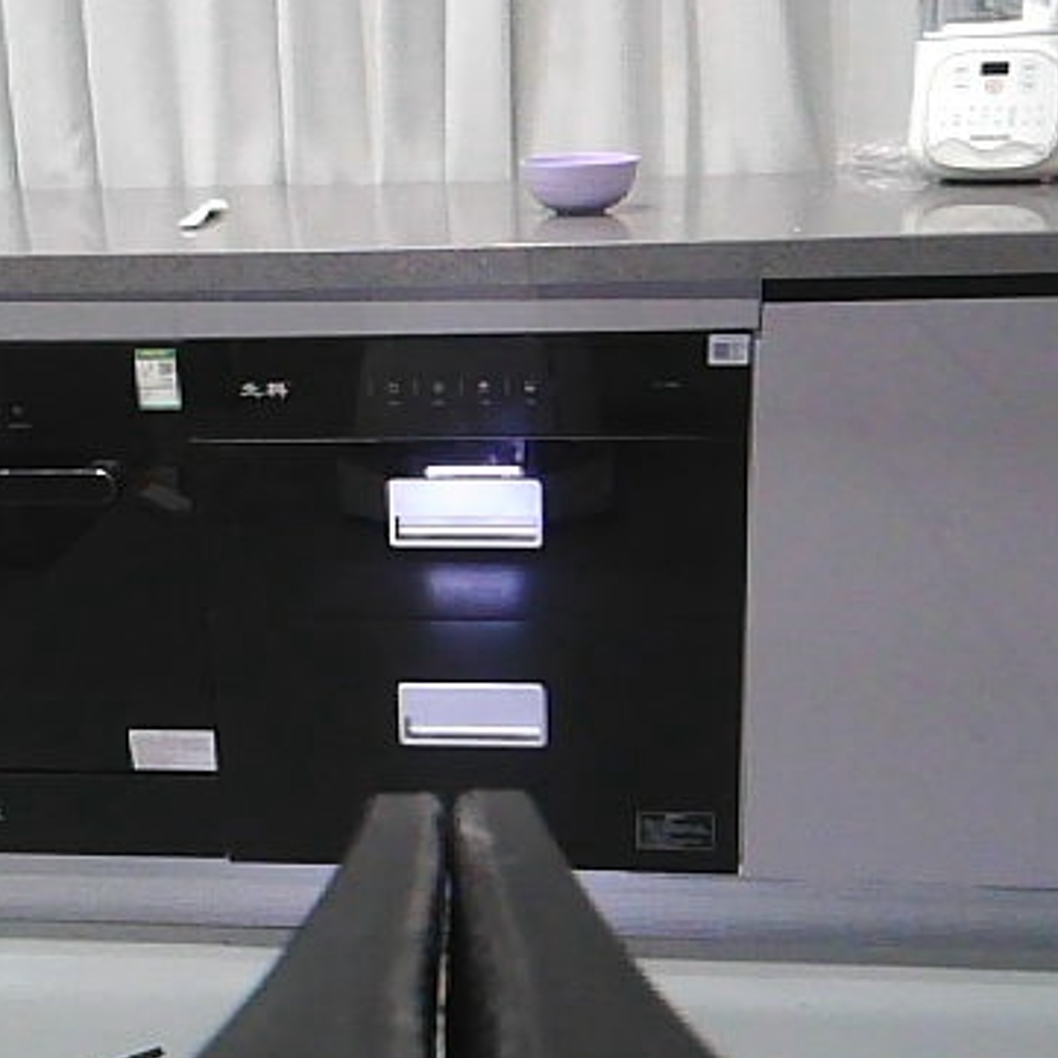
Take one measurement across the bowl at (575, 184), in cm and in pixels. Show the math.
Physical span ~ 11.0 cm
Edge pixels: (529, 184), (631, 184)
Span in the image = 631 - 529 = 102 px
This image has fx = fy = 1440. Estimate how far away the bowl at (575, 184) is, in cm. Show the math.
Depth = focal length * physical span / span in the image = 1440 * 11.0 / 102 = 155.3 cm
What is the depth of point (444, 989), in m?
0.101
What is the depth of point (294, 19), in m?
1.946
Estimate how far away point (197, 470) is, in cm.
152.2
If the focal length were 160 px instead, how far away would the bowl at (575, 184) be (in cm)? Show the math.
Depth = focal length * physical span / span in the image = 160 * 11.0 / 102 = 17.3 cm
